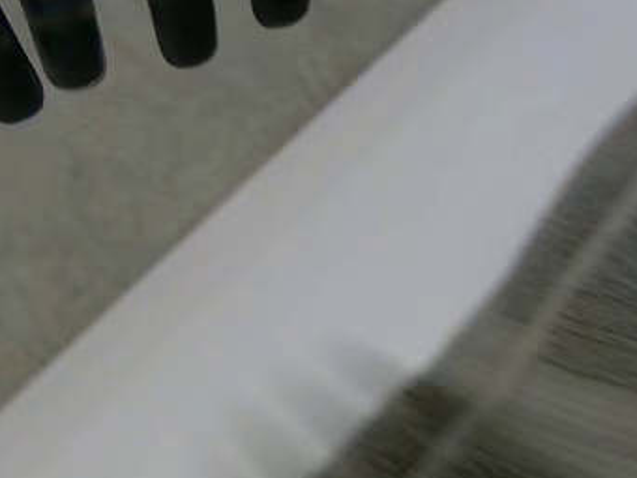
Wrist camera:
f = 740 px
- The surface at (310, 154) — depth? Measure in m. Reply in plain English.
- The depth is 0.600 m.
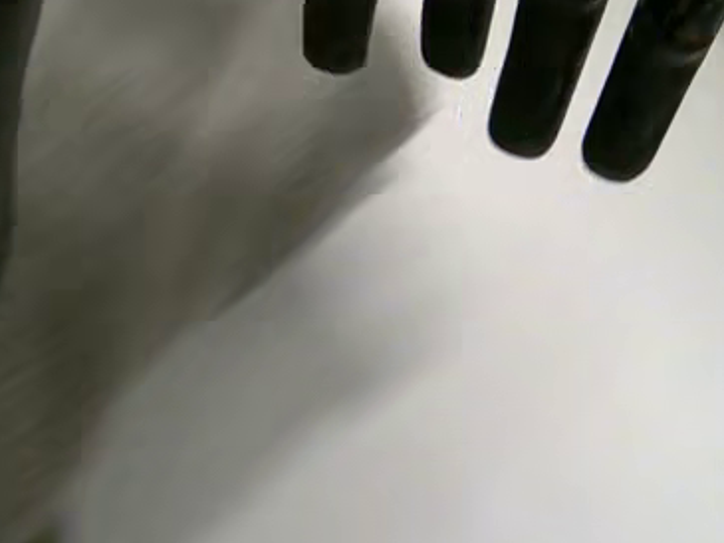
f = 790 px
- The surface at (607, 383) — depth? Measure in m. Reply in plain English.
- The depth is 0.318 m.
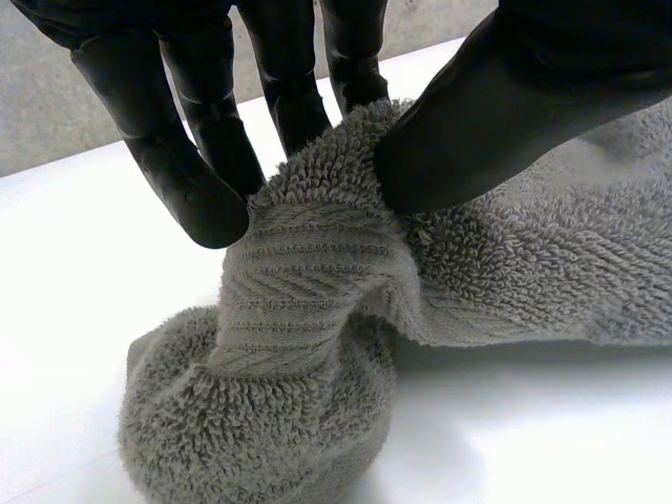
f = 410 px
- The surface at (15, 141) — depth? Measure in m. Reply in plain English.
- The depth is 0.551 m.
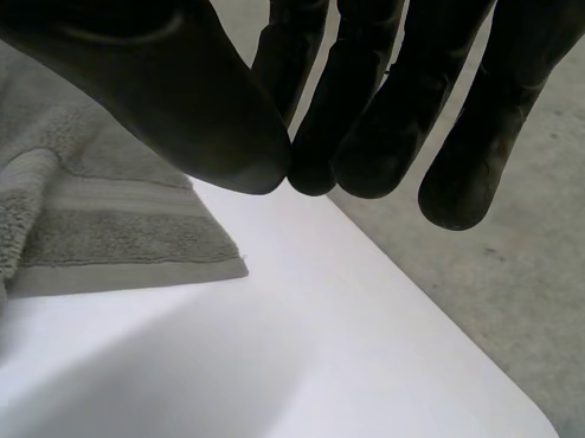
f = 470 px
- The surface at (340, 261) — depth? Measure in m. Reply in plain English.
- The depth is 0.548 m.
